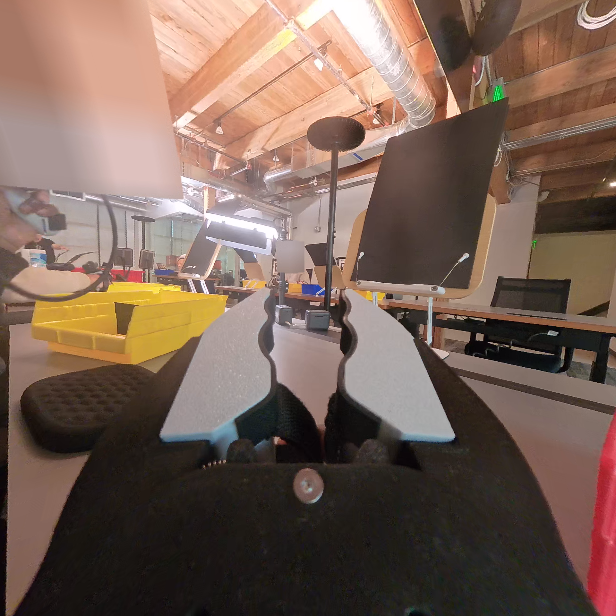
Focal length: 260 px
Along the camera's viewing axis, the grey table near (533, 413) is 358mm out.
A string stretched from the yellow bin near (133, 320) to the grey table near (533, 413) would measure 603mm.
From the camera's viewpoint, the closer of the yellow bin near (133, 320) and the point at (611, 136) is the yellow bin near (133, 320).
Ranking the point at (266, 44) and the point at (445, 100) by depth, the farther comes out as the point at (445, 100).
Along the camera's viewing axis, the point at (70, 321) is 497mm out.
